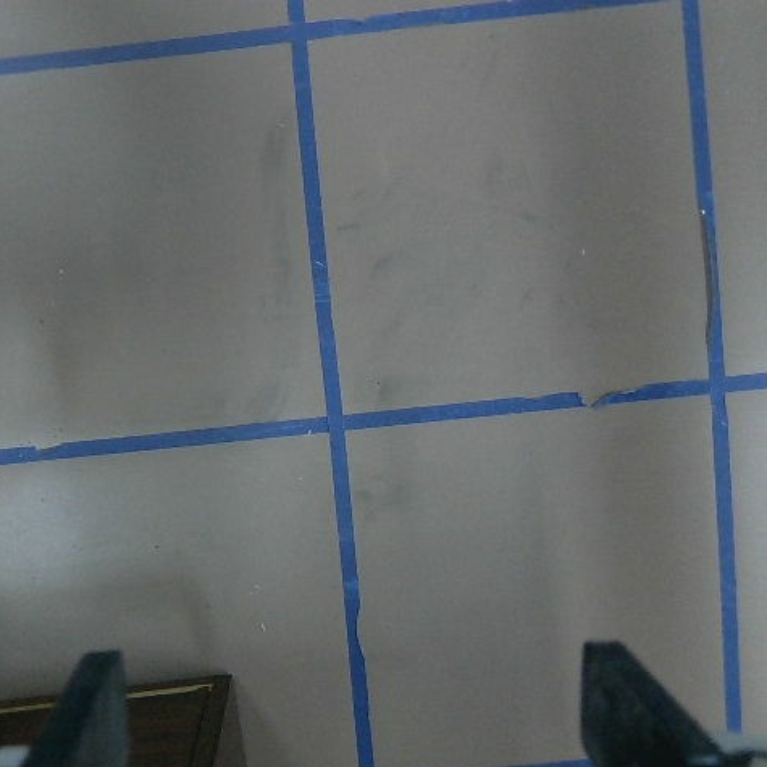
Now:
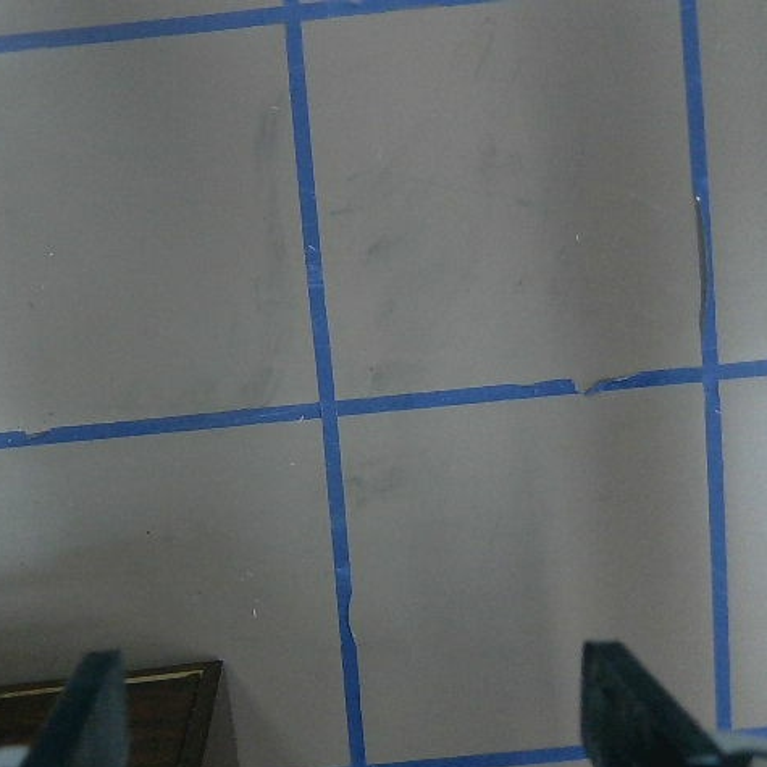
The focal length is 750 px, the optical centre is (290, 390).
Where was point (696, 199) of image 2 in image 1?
[701, 212]
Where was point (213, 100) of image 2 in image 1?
[221, 119]
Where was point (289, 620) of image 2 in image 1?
[298, 634]
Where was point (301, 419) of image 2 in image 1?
[308, 433]
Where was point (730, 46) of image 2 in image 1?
[733, 61]
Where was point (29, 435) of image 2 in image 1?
[40, 450]
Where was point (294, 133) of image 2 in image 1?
[301, 150]
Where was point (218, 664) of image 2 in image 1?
[227, 678]
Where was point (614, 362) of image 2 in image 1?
[620, 375]
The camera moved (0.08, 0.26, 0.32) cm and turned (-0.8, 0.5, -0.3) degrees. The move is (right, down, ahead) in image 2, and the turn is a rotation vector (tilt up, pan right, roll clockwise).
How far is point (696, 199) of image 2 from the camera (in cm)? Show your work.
Match in image 1: (701, 212)
Lens distortion: small
Without the rotation = (701, 212) rotated by (0.8, -0.5, 0.3) degrees = (695, 204)
Shift in y = 204 - 199 = 5 px, too small to triangulate
Estimated depth ~ 45.4 cm
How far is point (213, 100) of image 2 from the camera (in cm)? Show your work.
Match in image 1: (221, 119)
Lens distortion: small
Without the rotation = (221, 119) rotated by (0.8, -0.5, 0.3) degrees = (215, 106)
Shift in y = 106 - 100 = 6 px, too small to triangulate
Estimated depth ~ 45.0 cm
